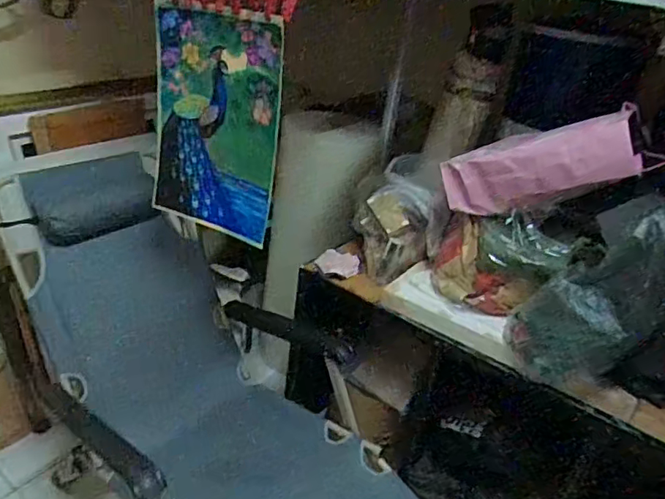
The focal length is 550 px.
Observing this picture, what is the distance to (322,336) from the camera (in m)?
1.649

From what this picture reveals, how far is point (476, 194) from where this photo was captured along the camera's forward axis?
4.420 ft

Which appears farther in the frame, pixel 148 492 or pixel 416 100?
pixel 416 100

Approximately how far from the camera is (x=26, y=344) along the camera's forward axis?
1.702 metres

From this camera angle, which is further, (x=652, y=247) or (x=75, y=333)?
(x=75, y=333)

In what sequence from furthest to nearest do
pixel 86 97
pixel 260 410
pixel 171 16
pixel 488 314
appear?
pixel 86 97 → pixel 260 410 → pixel 488 314 → pixel 171 16

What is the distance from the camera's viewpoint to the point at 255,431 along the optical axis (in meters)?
1.480

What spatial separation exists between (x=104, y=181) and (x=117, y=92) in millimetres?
484

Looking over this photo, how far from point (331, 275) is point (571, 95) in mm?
773

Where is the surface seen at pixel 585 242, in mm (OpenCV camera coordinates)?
(544, -15, 1221)

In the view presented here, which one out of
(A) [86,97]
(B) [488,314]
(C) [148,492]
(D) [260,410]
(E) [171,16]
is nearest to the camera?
(C) [148,492]

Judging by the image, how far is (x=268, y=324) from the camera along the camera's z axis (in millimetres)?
1779

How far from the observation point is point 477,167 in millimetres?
1335

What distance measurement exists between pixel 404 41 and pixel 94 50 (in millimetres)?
981

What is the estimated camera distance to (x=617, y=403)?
3.835ft

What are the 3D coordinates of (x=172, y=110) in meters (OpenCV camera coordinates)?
(-0.382, -0.332, 1.300)

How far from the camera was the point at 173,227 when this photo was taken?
5.208ft

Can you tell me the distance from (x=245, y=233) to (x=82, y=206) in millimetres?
486

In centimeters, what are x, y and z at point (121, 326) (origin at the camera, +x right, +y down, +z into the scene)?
(-56.2, 20.5, 144.4)

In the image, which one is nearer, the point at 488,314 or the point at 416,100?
the point at 488,314

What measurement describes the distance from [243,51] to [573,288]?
33.16 inches

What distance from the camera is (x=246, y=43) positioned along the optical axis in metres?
1.153

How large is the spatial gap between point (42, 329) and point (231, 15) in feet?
2.863
